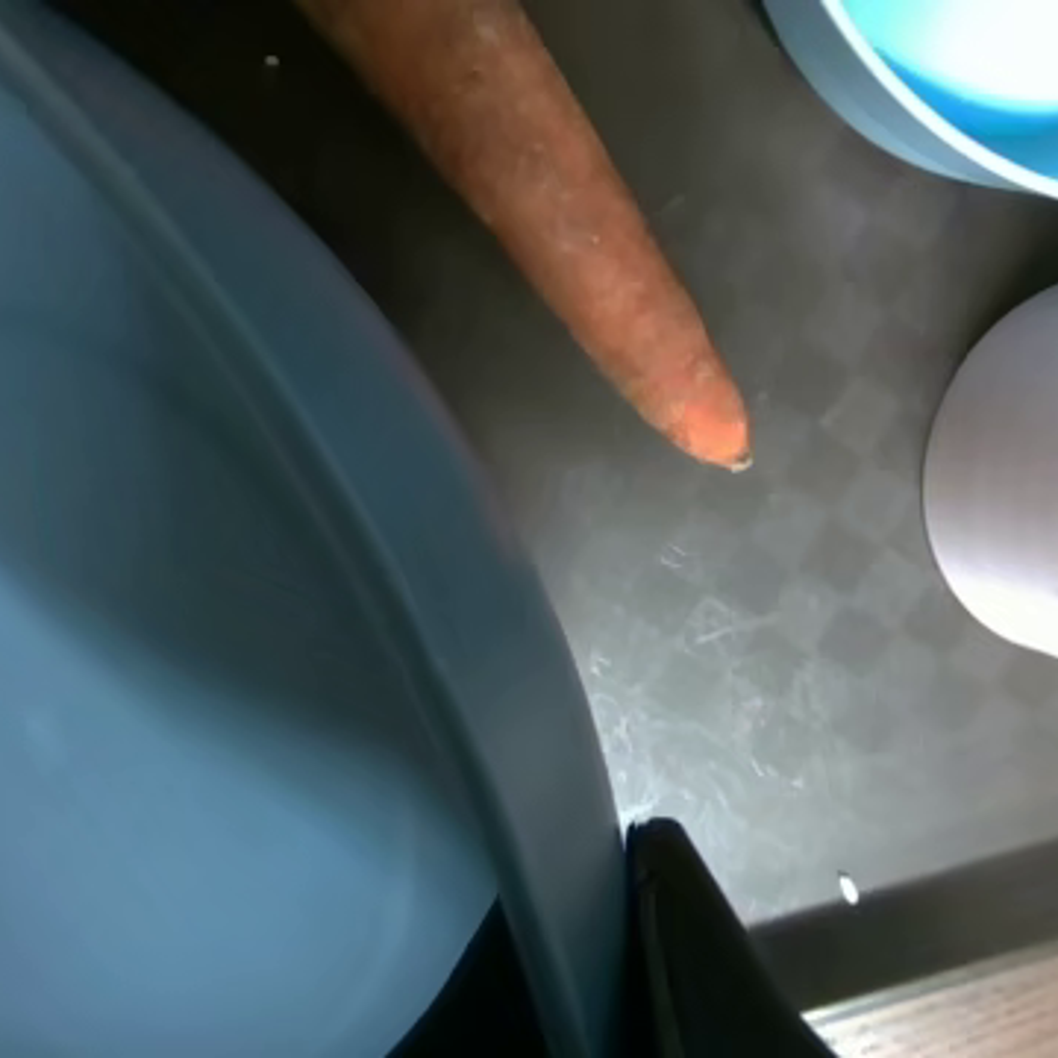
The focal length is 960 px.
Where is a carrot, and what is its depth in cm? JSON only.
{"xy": [451, 57], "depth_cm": 14.0}
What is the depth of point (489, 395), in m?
0.171
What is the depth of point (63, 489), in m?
0.118
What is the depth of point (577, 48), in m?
0.162
